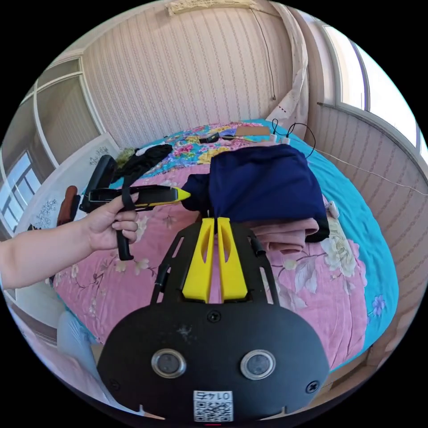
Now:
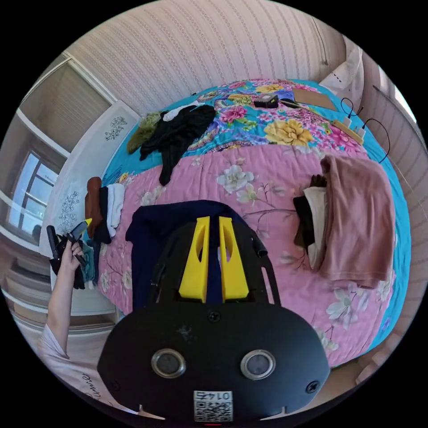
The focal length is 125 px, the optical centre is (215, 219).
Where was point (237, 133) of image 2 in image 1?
[179, 162]
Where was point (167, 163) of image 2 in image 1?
[127, 183]
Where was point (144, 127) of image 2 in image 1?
[120, 158]
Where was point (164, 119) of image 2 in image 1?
[136, 154]
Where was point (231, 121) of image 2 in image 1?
[179, 154]
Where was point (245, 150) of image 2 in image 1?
[179, 170]
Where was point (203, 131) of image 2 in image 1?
[157, 162]
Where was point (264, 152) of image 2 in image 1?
[190, 169]
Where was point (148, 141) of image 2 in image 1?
[120, 169]
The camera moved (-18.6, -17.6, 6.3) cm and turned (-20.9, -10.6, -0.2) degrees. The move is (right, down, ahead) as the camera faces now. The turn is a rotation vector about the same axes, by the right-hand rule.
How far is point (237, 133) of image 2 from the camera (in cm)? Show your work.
In image 1: (179, 162)
Lens distortion: too large to triangulate
Depth by eye ≈ 44.5 cm
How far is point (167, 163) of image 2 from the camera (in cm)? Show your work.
In image 1: (127, 183)
Lens distortion: too large to triangulate
Depth by eye ≈ 48.9 cm
